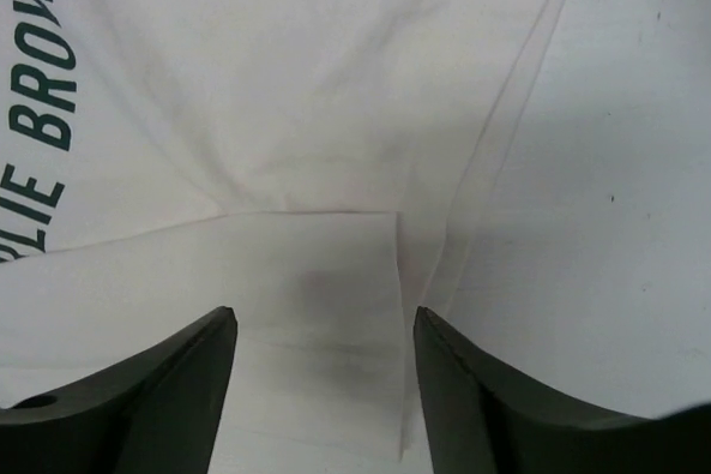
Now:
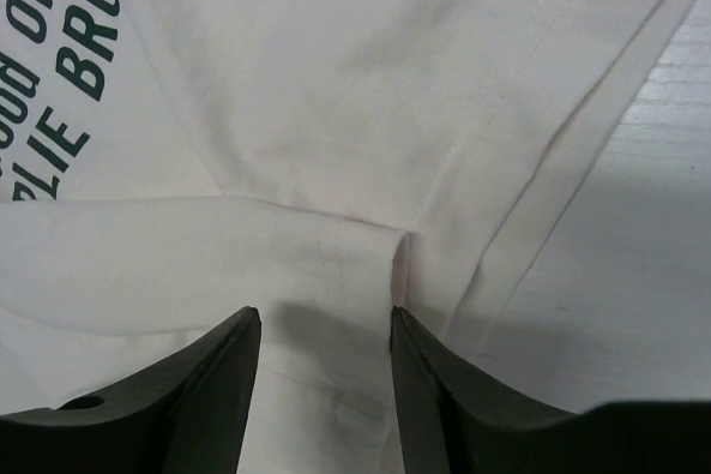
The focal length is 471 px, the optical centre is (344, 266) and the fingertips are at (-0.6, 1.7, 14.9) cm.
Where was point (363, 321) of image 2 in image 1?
[373, 290]
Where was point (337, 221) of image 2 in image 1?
[331, 216]
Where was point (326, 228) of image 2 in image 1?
[322, 224]
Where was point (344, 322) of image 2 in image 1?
[350, 293]
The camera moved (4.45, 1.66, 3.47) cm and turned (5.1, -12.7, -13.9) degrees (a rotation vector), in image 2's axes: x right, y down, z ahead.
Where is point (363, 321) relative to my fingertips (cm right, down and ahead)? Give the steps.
Match in image 1: (373, 290)
Lens distortion: small
With the camera's turn undone = (373, 290) rotated by (-5.1, 12.7, 13.9) degrees = (469, 353)
Shift in x = 469 − 363 = 106 px
Pixels from centre = 469 − 344 = 125 px
Depth = (focal length × move right − pixels from centre × move ahead) ÷ shift = (471 × 4.45 − 125 × 3.47) ÷ 106 = (2095.95 − 433.75) ÷ 106 = 1662.2 ÷ 106 = 15.7 cm
Right of the camera = (x − centre x) × depth ÷ focal length = (363 − 344) × 15.7 ÷ 471 = 0.6 cm
Down from the camera = (y − centre y) × depth ÷ focal length = (321 − 266) × 15.7 ÷ 471 = 1.8 cm
Offset = (right, down, depth) − fingertips = (0.6, 1.8, 15.7) − (-0.6, 1.7, 14.9) = (1.2, 0.1, 0.8) cm
Between the fingers? yes
